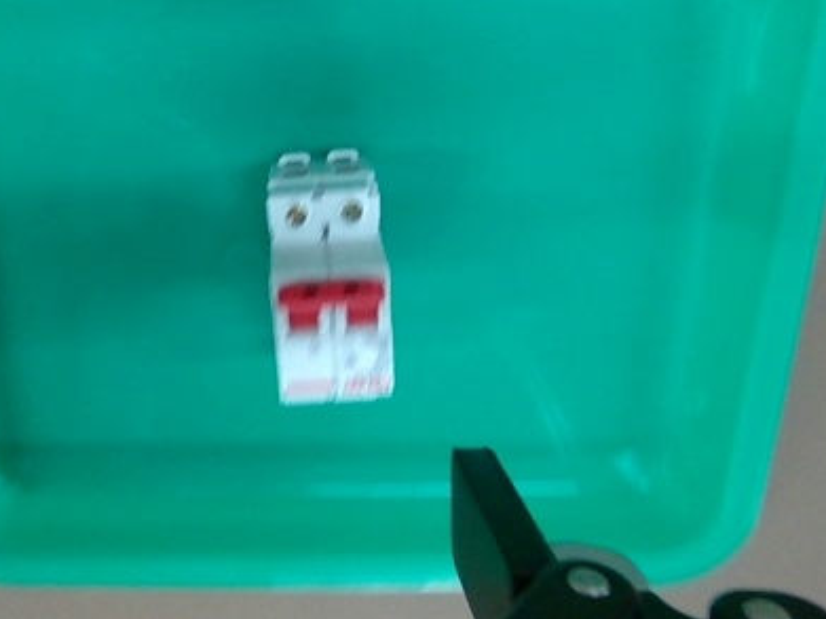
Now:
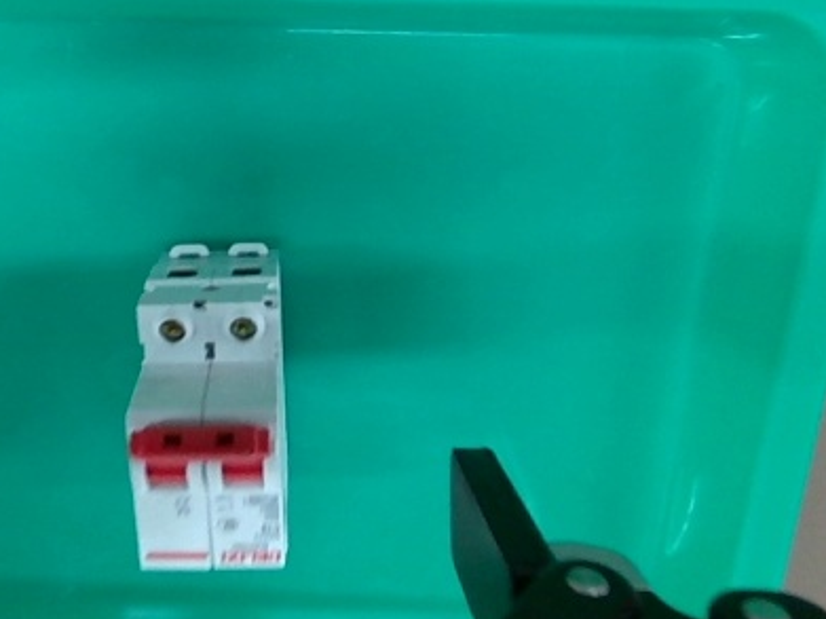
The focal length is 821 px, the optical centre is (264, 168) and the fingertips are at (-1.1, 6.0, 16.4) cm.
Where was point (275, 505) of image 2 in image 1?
[386, 343]
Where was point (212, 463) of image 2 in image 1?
[339, 309]
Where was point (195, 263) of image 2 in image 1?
[301, 167]
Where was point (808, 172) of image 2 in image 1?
[796, 71]
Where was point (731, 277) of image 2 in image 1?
[736, 165]
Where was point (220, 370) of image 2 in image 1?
[335, 245]
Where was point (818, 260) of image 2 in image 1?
[805, 145]
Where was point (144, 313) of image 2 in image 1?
[273, 204]
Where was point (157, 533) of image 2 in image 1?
[294, 369]
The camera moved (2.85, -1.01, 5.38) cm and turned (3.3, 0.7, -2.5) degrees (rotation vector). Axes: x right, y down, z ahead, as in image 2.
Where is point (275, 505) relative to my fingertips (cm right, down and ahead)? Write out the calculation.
Same point in image 1: (386, 343)
Lens distortion: small
With the camera's turn undone = (386, 343) rotated by (-3.3, -0.7, 2.5) degrees = (369, 398)
Parallax in y = 398 − 505 = -107 px
Pixels from centre = 398 − 168 = 230 px
Depth = (focal length × move down − pixels from centre × move ahead) ÷ parallax = (821 × (-1.01) − 230 × 5.38) ÷ (-107) = (-829.21 − 1237.4) ÷ (-107) = -2066.61 ÷ (-107) = 19.3 cm
Right of the camera = (x − centre x) × depth ÷ focal length = (275 − 264) × 19.3 ÷ 821 = 0.3 cm
Down from the camera = (y − centre y) × depth ÷ focal length = (505 − 168) × 19.3 ÷ 821 = 7.9 cm
Offset = (right, down, depth) − fingertips = (0.3, 7.9, 19.3) − (-1.1, 6.0, 16.4) = (1.4, 1.9, 2.9) cm
Is that point where the fingertips would close? no
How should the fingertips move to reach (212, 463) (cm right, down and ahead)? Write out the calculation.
Same point in image 1: (339, 309)
Lens distortion: small
With the camera's turn undone = (339, 309) rotated by (-3.3, -0.7, 2.5) degrees = (322, 361)
Parallax in x = 322 − 212 = 110 px
Pixels from centre = 322 − 264 = 58 px
Depth = (focal length × move right − pixels from centre × move ahead) ÷ parallax = (821 × 2.85 − 58 × 5.38) ÷ 110 = (2339.85 − 312.04) ÷ 110 = 2027.81 ÷ 110 = 18.4 cm
Right of the camera = (x − centre x) × depth ÷ focal length = (212 − 264) × 18.4 ÷ 821 = -1.2 cm
Down from the camera = (y − centre y) × depth ÷ focal length = (463 − 168) × 18.4 ÷ 821 = 6.6 cm
Offset = (right, down, depth) − fingertips = (-1.2, 6.6, 18.4) − (-1.1, 6.0, 16.4) = (-0.1, 0.6, 2.0) cm
Is that point where the fingertips would close? no
